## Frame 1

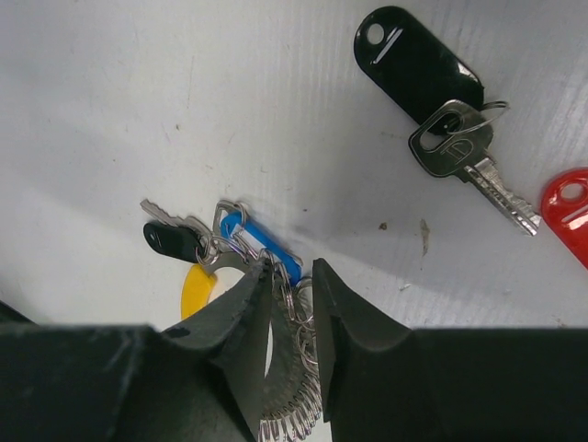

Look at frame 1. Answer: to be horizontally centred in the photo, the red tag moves left.
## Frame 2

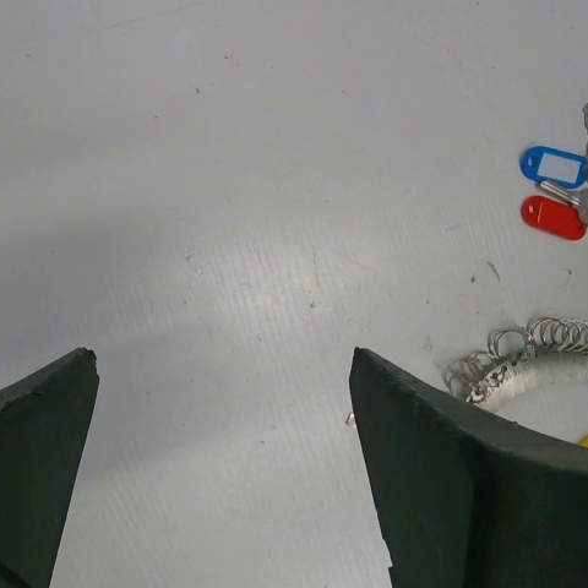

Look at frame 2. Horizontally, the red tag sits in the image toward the right.
